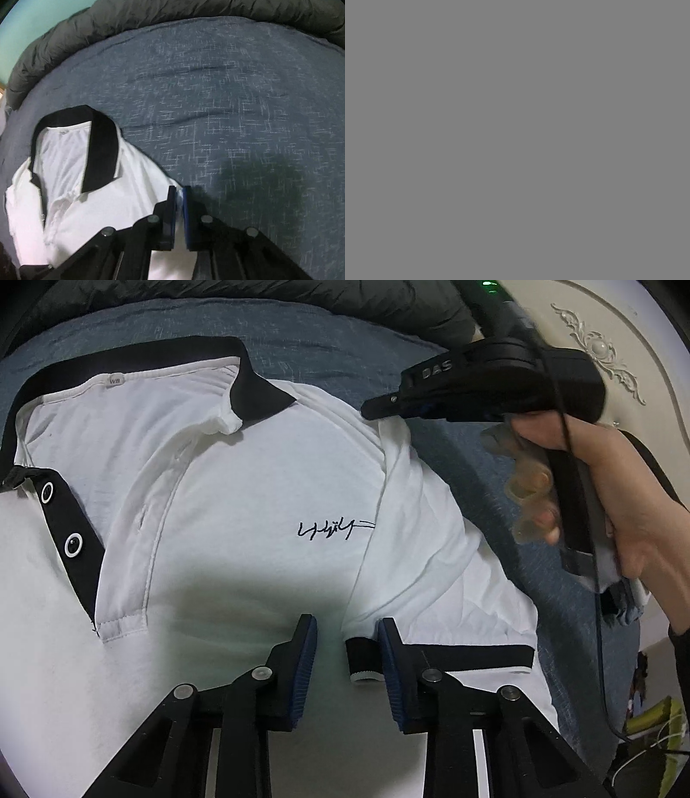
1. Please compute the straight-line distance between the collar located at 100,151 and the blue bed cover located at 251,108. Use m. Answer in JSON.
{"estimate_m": 0.180}
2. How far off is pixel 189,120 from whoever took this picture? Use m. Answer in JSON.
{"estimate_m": 0.160}
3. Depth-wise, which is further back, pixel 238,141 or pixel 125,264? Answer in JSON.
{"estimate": "pixel 238,141"}
